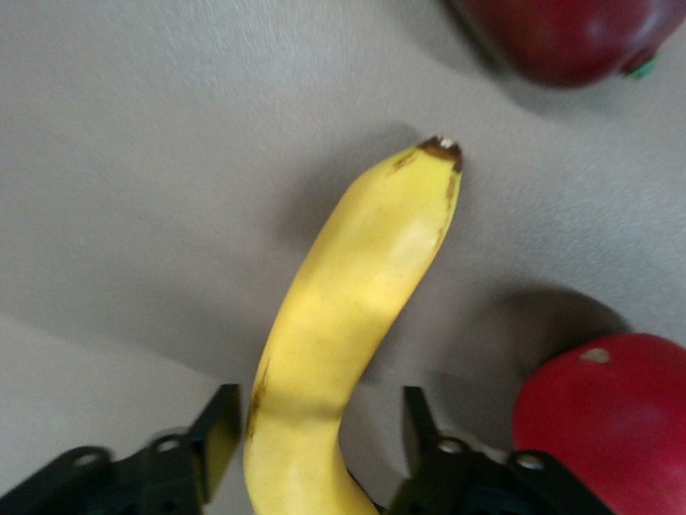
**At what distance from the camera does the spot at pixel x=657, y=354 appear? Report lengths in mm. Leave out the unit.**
130

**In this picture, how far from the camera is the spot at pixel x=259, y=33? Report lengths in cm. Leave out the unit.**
14.1

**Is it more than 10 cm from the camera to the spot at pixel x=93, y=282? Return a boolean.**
true

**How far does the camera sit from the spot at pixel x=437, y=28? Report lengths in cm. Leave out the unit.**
13.7

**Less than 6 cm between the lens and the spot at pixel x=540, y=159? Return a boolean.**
false

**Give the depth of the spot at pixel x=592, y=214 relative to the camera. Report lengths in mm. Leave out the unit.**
153

